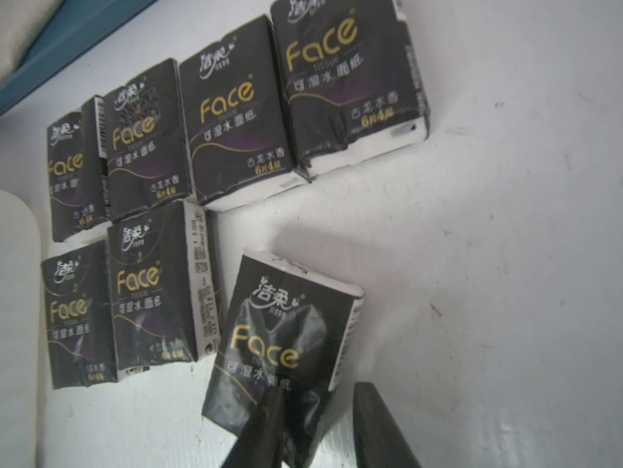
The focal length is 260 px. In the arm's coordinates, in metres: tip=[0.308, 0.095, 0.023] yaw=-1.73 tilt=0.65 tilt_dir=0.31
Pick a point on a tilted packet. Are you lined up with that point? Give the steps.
Tilted packet: at (286, 324)
Where the gripper would land if lowered vertically: (301, 392)
Error right in the image ≈ -0.001 m
Error up in the image ≈ 0.025 m
Image right, in the arm's axes = (cos(yaw), sin(yaw)) = (cos(-1.73), sin(-1.73)) = (-0.159, -0.987)
Image up, in the arm's axes = (-sin(yaw), cos(yaw)) = (0.987, -0.159)
Move = error right × image right + error up × image up = -0.001 × (-0.159, -0.987) + 0.025 × (0.987, -0.159) = (0.025, -0.003) m
New position = tip + move = (0.308, 0.095) + (0.025, -0.003) = (0.333, 0.092) m
Distance to move = √(0.025² + (-0.003)²) = 0.025 m
Lined up (within 0.02 m)? 0.025 ≥ 0.02, so no
